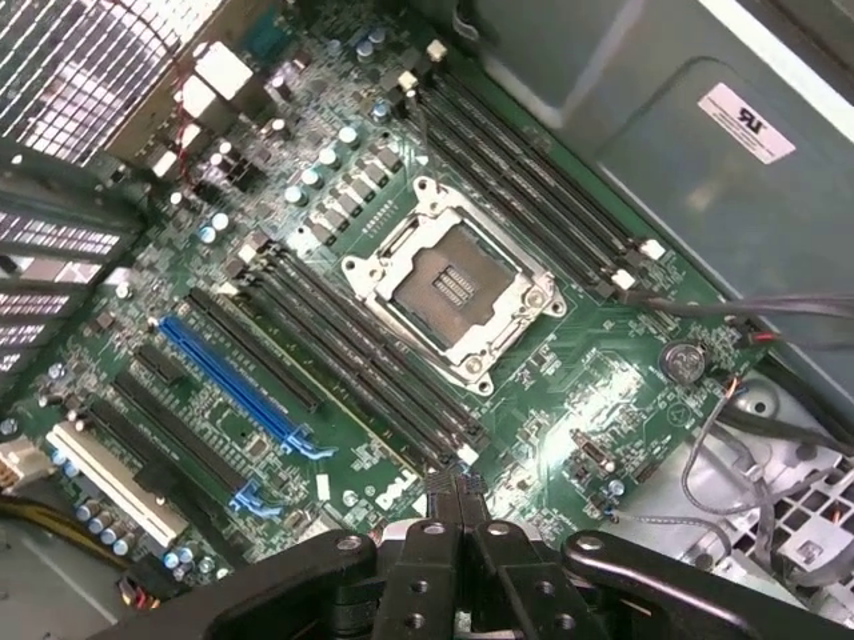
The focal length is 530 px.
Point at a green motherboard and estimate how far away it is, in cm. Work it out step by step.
Position in the image: (579, 416)
Opposite edges: (194, 209), (631, 495)
Apparent size = √((631 - 194)² + (495 - 209)²) = 522 px
Real size ≈ 27.7 cm
Distance = focal length · real size / apparent size = 530 · 27.7 / 522 = 28.1 cm
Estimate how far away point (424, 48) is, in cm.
27.2
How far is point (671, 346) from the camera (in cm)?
26.9
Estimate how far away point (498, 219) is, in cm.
27.3
